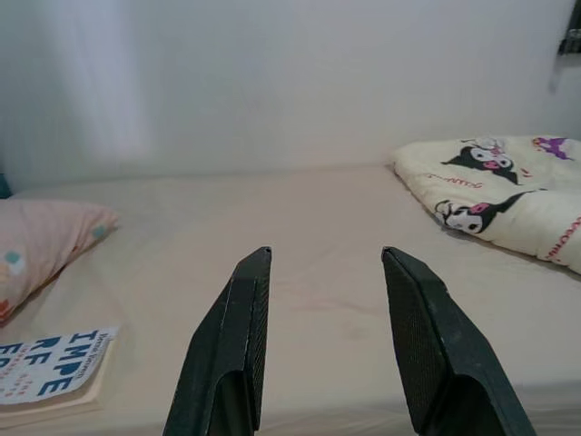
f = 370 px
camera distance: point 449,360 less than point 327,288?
yes
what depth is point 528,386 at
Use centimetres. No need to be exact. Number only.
52
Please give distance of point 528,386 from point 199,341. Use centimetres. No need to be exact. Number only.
62
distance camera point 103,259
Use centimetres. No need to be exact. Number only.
83
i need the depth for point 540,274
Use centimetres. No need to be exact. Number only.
71
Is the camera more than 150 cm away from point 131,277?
no
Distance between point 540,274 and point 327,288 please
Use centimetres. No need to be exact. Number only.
42
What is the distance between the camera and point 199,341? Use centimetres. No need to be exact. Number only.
7
